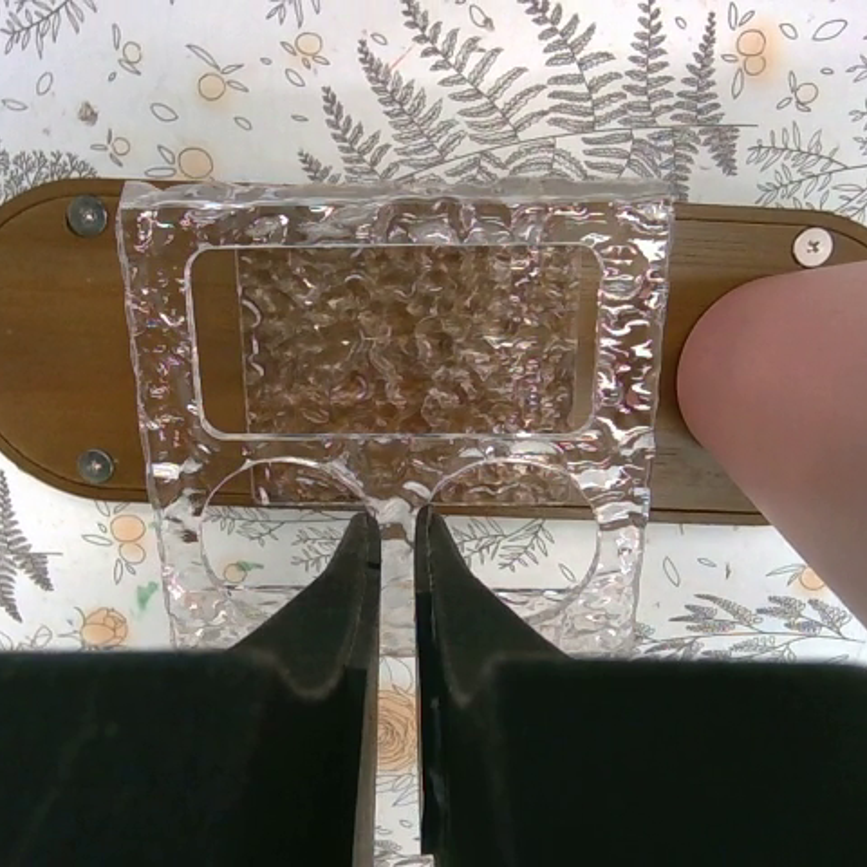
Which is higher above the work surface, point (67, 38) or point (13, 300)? Point (13, 300).
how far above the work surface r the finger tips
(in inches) 4.2 inches.
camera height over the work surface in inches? 9.7 inches.
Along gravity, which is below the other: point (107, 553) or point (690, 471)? Point (107, 553).
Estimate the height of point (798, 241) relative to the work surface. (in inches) 1.1 inches.
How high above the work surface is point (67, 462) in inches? 1.1 inches.
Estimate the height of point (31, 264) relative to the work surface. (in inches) 1.1 inches.
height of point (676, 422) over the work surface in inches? 0.9 inches.
